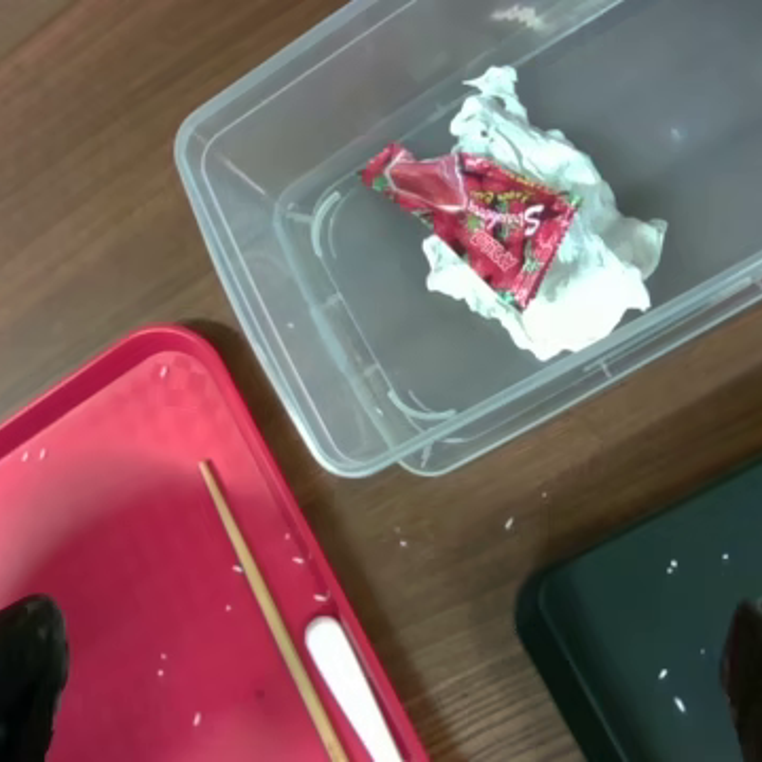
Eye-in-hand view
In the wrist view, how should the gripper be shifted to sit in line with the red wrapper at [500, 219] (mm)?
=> Right: 49 mm, up: 5 mm.
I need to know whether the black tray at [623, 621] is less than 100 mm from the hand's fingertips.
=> No.
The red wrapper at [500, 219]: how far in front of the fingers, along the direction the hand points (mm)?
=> Around 257 mm.
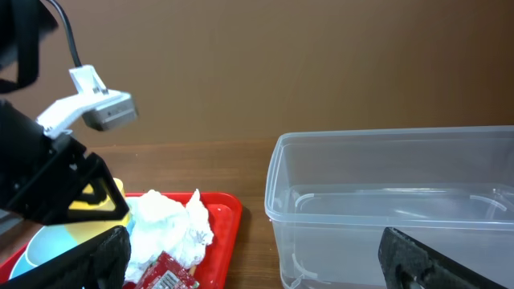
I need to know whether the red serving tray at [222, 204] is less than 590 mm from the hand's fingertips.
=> Yes.
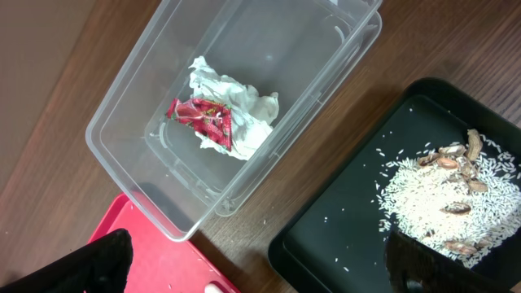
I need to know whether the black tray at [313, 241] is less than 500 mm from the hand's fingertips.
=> Yes.
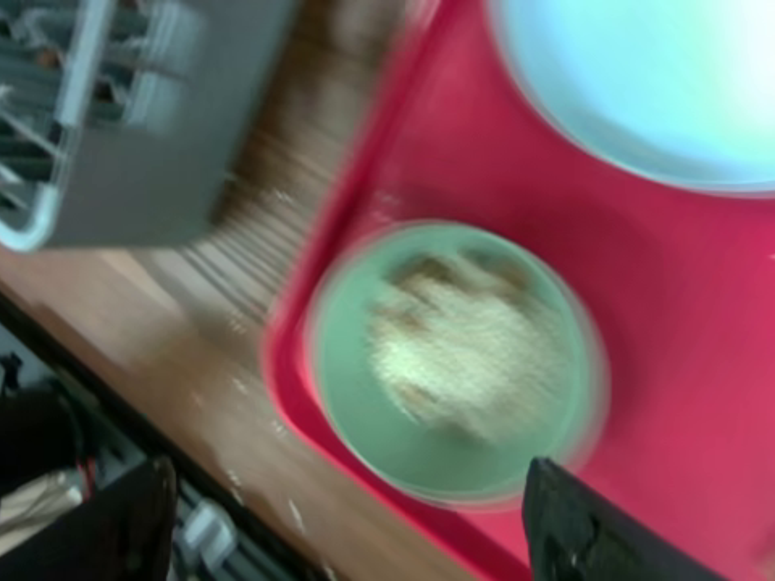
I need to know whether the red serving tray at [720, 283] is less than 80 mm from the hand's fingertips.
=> No.
